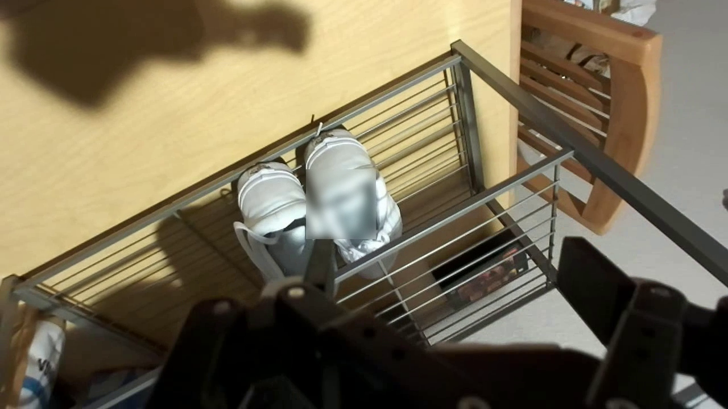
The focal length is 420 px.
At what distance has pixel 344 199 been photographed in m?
0.480

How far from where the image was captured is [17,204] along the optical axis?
0.449 metres

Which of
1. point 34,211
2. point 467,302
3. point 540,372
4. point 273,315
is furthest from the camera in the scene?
point 467,302

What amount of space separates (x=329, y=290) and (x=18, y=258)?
541 mm

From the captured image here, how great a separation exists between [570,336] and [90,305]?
0.960m

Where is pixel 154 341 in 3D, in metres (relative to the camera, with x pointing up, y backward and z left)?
(-0.230, -0.703, 0.357)

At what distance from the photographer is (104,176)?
1.530 feet

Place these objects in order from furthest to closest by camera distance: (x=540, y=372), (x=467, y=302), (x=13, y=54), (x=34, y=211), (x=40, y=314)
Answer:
(x=467, y=302), (x=40, y=314), (x=34, y=211), (x=13, y=54), (x=540, y=372)

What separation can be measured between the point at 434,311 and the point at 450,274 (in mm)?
148

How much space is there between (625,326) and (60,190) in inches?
21.15

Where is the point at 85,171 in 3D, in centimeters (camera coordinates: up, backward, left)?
(3.6, -45.3, 30.6)

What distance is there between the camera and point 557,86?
73.1 cm

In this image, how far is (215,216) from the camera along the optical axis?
1.852 feet

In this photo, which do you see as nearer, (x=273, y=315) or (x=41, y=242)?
(x=273, y=315)

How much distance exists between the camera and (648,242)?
3.502 feet

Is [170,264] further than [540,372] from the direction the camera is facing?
Yes

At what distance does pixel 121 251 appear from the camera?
1.793 feet

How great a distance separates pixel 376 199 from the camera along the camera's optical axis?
0.497m

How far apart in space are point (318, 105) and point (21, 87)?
28.6cm

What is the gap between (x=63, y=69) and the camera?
380 mm

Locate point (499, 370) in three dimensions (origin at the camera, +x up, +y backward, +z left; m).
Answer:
(-0.035, -0.089, -0.028)

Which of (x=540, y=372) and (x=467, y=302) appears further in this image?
(x=467, y=302)

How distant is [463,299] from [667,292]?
0.906m
